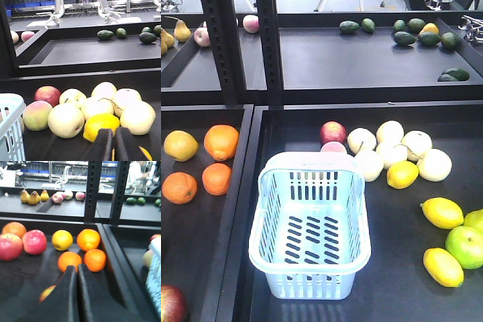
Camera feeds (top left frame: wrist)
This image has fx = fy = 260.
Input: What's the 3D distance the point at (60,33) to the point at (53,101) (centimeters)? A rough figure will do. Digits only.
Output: 95
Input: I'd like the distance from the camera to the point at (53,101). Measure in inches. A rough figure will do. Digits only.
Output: 29
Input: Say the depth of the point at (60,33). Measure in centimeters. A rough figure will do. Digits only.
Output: 162
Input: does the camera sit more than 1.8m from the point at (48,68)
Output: Nope.
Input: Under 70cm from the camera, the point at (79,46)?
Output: Nope.
